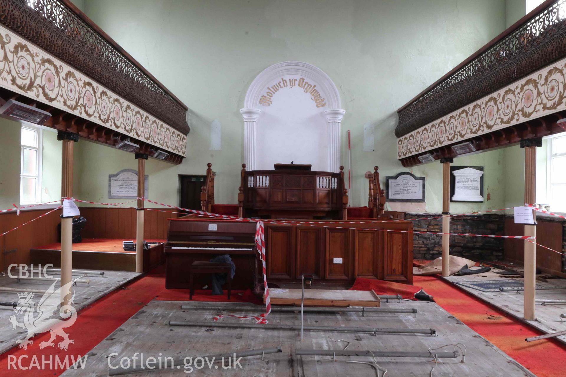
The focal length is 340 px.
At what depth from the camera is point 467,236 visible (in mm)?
9211

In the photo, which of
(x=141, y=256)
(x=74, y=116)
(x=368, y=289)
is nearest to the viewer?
(x=74, y=116)

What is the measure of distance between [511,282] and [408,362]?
177 inches

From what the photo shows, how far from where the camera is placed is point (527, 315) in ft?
15.0

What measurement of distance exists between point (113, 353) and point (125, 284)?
2812 mm

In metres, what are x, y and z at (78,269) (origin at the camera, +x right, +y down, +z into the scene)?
(-4.16, 1.66, 6.84)

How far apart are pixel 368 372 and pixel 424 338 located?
118cm

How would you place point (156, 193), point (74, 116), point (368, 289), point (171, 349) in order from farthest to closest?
point (156, 193)
point (368, 289)
point (74, 116)
point (171, 349)

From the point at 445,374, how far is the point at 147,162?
8.53 m

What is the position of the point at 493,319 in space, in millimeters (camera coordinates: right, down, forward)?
(2968, 1845, 4734)

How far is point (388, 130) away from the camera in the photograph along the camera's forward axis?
963 cm

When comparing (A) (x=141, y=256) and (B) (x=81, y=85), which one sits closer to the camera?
(B) (x=81, y=85)

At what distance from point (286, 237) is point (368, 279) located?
5.41 ft

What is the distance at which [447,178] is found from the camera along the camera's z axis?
280 inches

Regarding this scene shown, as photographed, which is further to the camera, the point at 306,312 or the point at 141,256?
the point at 141,256

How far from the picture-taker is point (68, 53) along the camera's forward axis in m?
4.21

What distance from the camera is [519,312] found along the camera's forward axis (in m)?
4.82

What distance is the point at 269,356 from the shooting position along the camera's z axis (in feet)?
11.4

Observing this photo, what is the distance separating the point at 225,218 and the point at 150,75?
324cm

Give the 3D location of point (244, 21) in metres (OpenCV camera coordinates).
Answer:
(-1.10, -4.77, 9.55)

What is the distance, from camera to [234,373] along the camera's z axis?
3133 mm

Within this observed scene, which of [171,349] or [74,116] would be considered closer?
[171,349]

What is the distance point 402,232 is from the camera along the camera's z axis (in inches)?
244
